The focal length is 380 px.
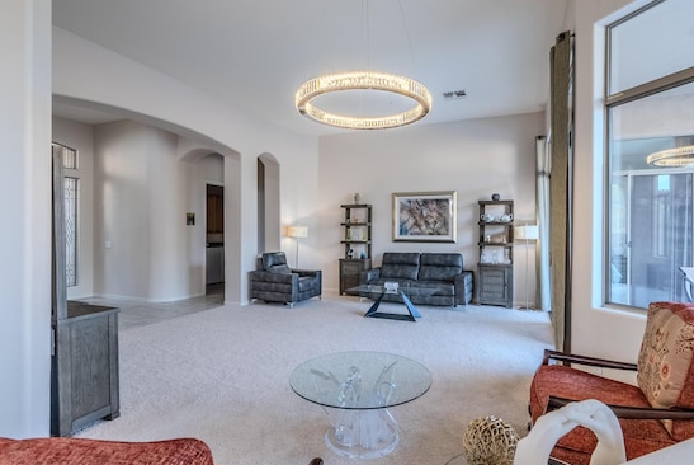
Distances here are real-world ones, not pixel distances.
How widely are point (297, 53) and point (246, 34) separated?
0.67m

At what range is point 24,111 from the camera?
2075mm

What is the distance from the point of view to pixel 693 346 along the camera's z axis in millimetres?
1647

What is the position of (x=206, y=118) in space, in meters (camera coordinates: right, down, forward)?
(-2.21, -1.79, 6.14)

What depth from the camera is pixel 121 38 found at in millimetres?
4431

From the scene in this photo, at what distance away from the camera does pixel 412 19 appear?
3.94 metres

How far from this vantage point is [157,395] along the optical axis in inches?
124

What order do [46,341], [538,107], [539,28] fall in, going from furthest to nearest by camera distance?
[538,107] > [539,28] > [46,341]

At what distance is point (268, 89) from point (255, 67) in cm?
75

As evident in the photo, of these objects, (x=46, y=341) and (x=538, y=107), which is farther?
(x=538, y=107)

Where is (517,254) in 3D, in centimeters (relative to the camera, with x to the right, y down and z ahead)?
(310, 40, 688)

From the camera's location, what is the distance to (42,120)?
2.16 meters

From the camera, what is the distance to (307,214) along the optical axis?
8.49 meters

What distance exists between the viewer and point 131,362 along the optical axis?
3.93 metres

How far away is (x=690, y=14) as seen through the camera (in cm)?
257

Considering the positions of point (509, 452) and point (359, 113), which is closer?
point (509, 452)

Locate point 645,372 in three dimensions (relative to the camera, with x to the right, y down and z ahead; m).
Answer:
(1.61, 0.76, 2.01)

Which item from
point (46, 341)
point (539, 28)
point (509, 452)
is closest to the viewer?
point (509, 452)

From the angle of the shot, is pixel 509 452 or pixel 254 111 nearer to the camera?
pixel 509 452

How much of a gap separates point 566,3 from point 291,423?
173 inches

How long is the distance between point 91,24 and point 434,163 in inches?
223

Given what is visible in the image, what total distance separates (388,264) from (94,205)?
19.9 ft

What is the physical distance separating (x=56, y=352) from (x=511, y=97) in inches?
254
